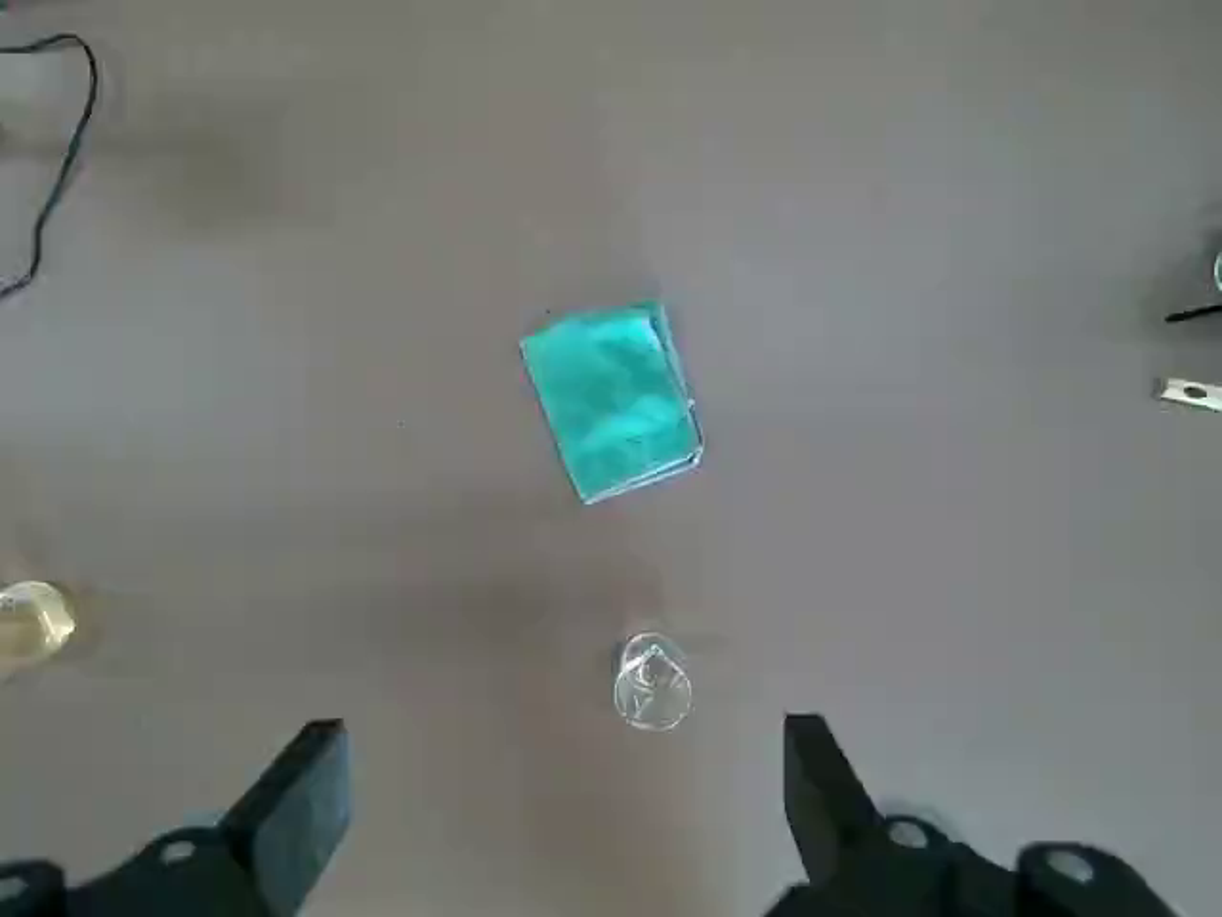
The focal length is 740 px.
Query: Tell me if the green sponge would slide into a 2 inches opening without touching the sides.
Result: no
